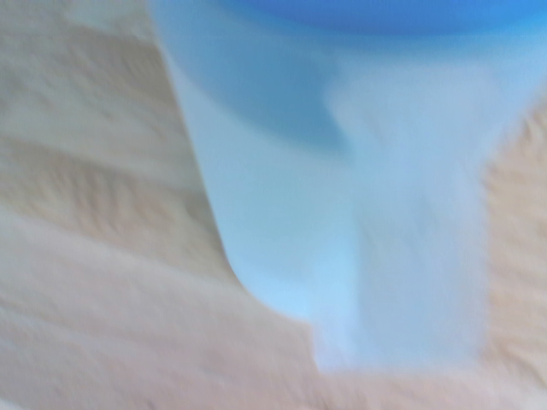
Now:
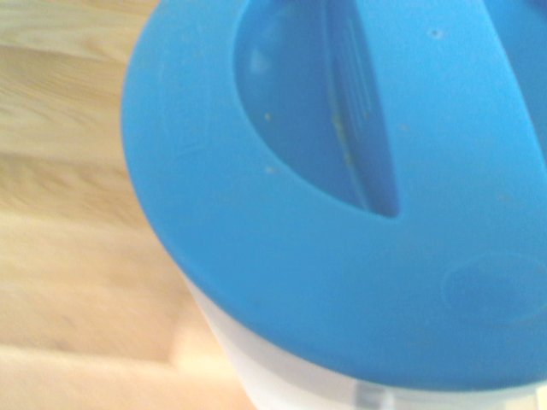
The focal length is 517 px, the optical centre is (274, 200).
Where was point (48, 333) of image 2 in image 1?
[116, 408]
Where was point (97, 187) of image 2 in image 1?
[203, 226]
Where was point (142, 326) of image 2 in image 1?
out of view
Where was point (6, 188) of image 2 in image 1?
[98, 210]
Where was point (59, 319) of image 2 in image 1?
[133, 391]
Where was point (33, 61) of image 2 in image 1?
[154, 63]
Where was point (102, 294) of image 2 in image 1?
[189, 367]
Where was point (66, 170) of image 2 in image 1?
[170, 199]
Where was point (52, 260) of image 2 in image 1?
[137, 310]
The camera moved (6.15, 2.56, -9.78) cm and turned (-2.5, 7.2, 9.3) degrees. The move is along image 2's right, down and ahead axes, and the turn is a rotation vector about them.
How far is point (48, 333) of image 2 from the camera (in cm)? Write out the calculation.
In image 1: (116, 408)
Lens distortion: small
Corrected for the turn = (116, 408) rotated by (2.5, -7.2, -9.3) degrees = (81, 419)
Shift in y = 419 − 333 = 86 px
Pixels from centre = 419 − 200 = 219 px
Depth = (focal length × move down − pixels from centre × move ahead) ÷ shift = (517 × 2.56 − 219 × (-9.78)) ÷ 86 = (1323.52 − (-2141.82)) ÷ 86 = 3465.34 ÷ 86 = 40.3 cm
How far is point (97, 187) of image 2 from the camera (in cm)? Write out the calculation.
In image 1: (203, 226)
Lens distortion: small
Corrected for the turn = (203, 226) rotated by (2.5, -7.2, -9.3) degrees = (139, 221)
Shift in x = 139 − 97 = 42 px
Pixels from centre = 139 − 274 = -135 px
Depth = (focal length × move right − pixels from centre × move ahead) ÷ shift = (517 × 6.15 − (-135) × (-9.78)) ÷ 42 = (3179.55 − 1320.3) ÷ 42 = 1859.25 ÷ 42 = 44.3 cm
